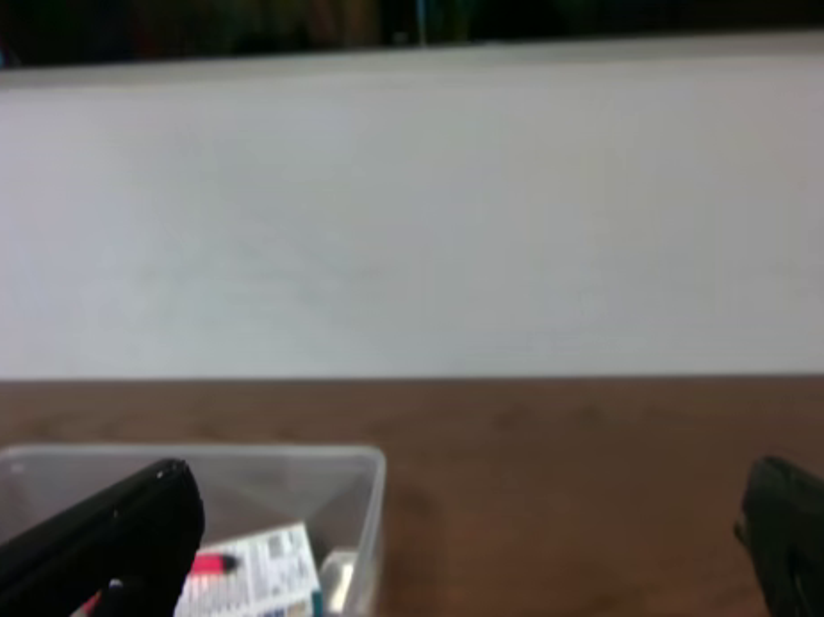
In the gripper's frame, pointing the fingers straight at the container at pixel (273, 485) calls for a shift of 15 centimetres to the left and 25 centimetres down.
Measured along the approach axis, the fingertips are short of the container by 27 centimetres.
